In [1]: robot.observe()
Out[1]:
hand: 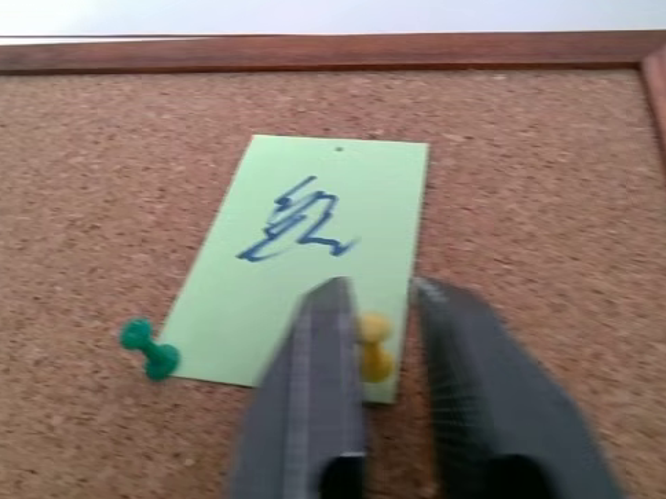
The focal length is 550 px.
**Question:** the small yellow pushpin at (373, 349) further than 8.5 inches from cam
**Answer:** no

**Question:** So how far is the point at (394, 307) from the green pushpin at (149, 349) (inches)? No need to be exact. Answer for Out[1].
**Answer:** 2 inches

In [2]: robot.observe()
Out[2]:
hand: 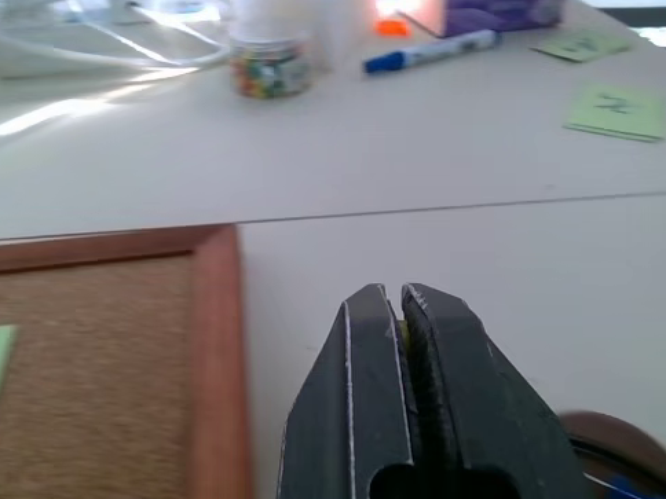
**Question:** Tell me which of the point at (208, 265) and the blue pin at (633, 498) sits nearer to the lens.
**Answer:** the blue pin at (633, 498)

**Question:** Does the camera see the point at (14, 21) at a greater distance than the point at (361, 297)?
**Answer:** yes

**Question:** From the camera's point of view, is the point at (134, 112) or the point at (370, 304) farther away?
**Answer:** the point at (134, 112)

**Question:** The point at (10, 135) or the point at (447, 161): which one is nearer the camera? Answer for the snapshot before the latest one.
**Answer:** the point at (447, 161)

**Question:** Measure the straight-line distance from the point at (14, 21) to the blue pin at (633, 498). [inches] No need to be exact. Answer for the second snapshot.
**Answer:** 18 inches

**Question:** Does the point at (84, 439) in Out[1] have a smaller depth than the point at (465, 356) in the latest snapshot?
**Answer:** no

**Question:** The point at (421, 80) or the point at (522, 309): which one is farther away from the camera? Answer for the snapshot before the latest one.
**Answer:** the point at (421, 80)

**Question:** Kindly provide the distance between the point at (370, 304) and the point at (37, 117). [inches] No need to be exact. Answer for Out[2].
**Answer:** 14 inches

